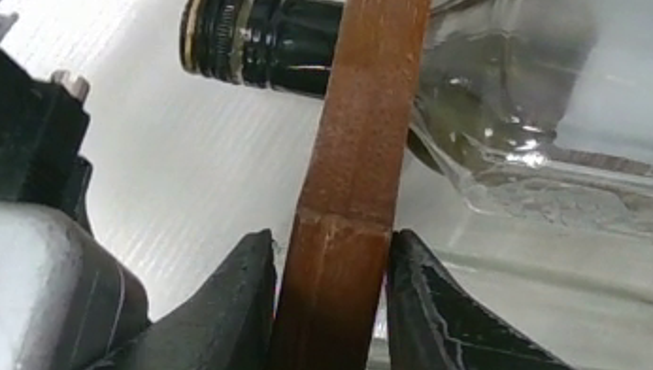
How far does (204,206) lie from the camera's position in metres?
0.385

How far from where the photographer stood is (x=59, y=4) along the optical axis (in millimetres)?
376

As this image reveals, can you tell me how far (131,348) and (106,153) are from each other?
0.303 meters

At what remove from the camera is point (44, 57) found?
14.92 inches

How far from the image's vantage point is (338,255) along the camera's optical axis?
134 millimetres

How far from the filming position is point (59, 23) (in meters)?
0.377

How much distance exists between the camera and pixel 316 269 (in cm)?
13.4

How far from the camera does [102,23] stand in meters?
0.377

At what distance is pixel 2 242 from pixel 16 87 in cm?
1.8

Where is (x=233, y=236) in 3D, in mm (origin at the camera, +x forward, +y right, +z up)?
(386, -44, -24)

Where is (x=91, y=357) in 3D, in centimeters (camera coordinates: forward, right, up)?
(9.3, -2.6, -1.9)

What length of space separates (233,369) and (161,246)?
0.297 meters

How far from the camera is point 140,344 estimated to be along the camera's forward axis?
9.3 cm

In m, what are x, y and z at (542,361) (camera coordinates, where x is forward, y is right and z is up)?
(0.087, 0.023, -0.019)

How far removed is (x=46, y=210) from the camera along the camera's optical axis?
0.289 ft
